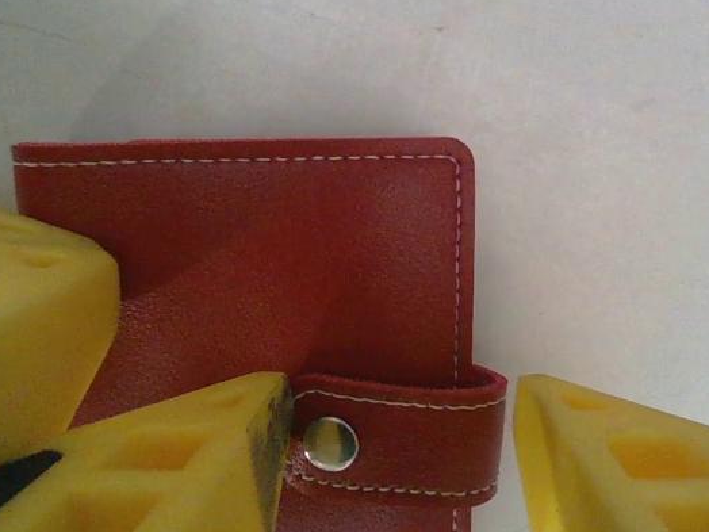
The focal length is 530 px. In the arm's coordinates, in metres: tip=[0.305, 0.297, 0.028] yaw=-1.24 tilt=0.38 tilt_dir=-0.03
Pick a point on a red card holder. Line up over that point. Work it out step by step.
Red card holder: at (311, 261)
Going straight down, the gripper lands at: (402, 398)
Error right in the image ≈ -0.016 m
Error up in the image ≈ 0.024 m
Image right, in the arm's axes = (cos(yaw), sin(yaw)) = (cos(-1.24), sin(-1.24)) = (0.325, -0.946)
Image up, in the arm's axes = (-sin(yaw), cos(yaw)) = (0.946, 0.325)
Move = error right * image right + error up * image up = -0.016 * (0.325, -0.946) + 0.024 * (0.946, 0.325) = (0.018, 0.023) m
Goal = tip + move = (0.305, 0.297) + (0.018, 0.023) = (0.323, 0.320) m
Length of the move = sqrt(0.018^2 + 0.023^2) = 0.029 m
Lined up before moving (within 0.02 m)? 0.029 >= 0.02, so no
